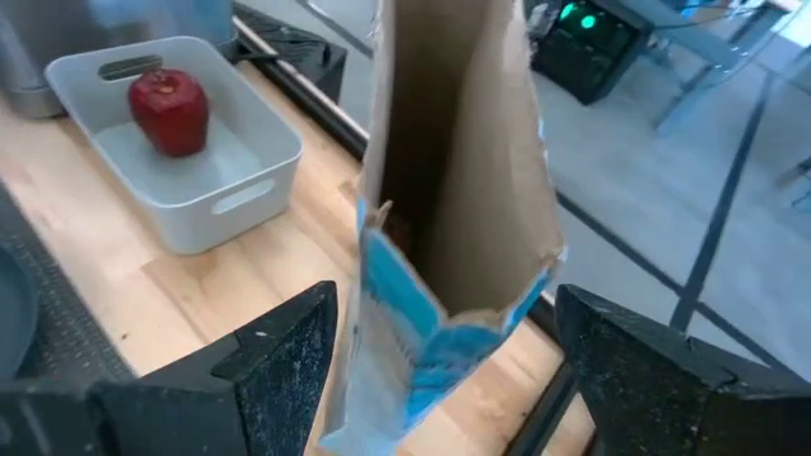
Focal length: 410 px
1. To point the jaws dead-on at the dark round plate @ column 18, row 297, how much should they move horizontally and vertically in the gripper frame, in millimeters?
Shift 291 mm left and 90 mm down.
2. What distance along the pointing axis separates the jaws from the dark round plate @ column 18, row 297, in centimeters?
Looks like 15.7 cm.
